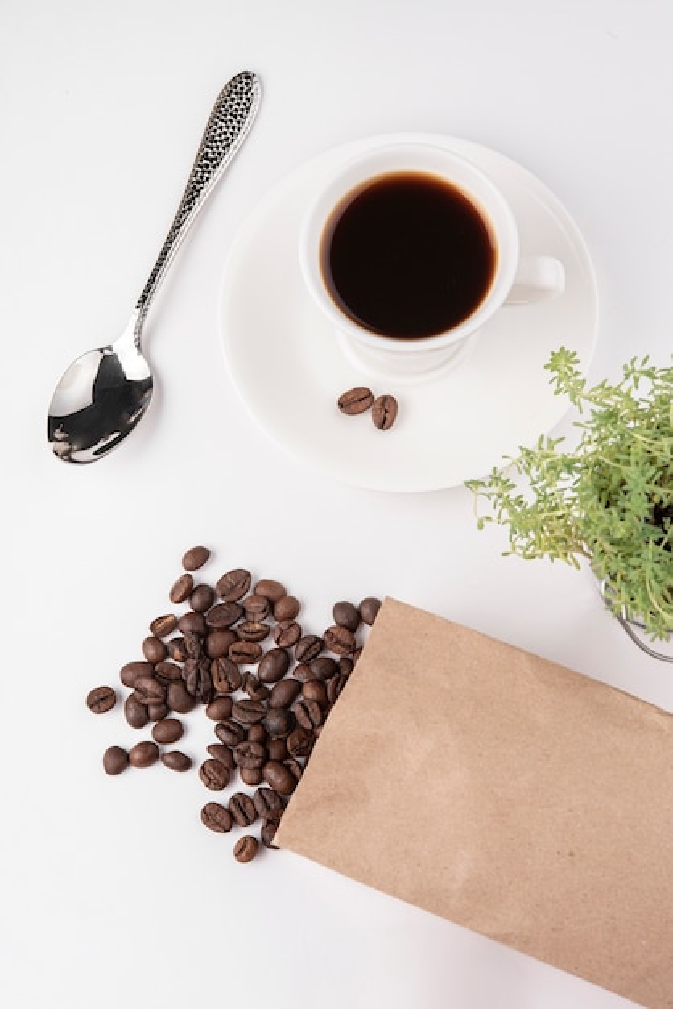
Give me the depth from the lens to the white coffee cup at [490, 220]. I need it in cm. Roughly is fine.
It's about 49 cm away.
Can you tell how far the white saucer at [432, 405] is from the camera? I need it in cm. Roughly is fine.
About 52 cm.
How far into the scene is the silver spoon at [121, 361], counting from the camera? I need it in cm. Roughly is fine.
About 54 cm.
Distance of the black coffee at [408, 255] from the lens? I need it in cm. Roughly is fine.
Looks like 50 cm.
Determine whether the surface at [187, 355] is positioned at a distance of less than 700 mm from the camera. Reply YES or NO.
YES
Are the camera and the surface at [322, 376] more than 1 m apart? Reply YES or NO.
NO
